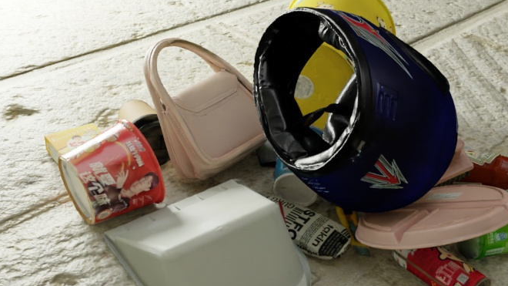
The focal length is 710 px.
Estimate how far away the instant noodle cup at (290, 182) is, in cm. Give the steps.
Edges: (276, 160), (317, 200)
True size across the view ≈ 9.1 cm
Apparent size = √((317 - 276)² + (200 - 160)²) = 57 px
Depth = focal length × true size / apparent size = 710 × 9.1 / 57 = 113.4 cm
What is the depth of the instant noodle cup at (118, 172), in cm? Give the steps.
Edges: (70, 197), (155, 153)
True size across the view ≈ 13.8 cm
Apparent size = √((155 - 70)² + (197 - 153)²) = 96 px
Depth = focal length × true size / apparent size = 710 × 13.8 / 96 = 102.1 cm
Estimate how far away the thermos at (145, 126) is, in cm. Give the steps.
Edges: (121, 106), (169, 158)
True size across the view ≈ 11.8 cm
Apparent size = √((169 - 121)² + (158 - 106)²) = 71 px
Depth = focal length × true size / apparent size = 710 × 11.8 / 71 = 118.0 cm
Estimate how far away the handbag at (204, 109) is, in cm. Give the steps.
Edges: (171, 37), (215, 174)
True size across the view ≈ 23.4 cm
Apparent size = √((215 - 171)² + (174 - 37)²) = 144 px
Depth = focal length × true size / apparent size = 710 × 23.4 / 144 = 115.4 cm
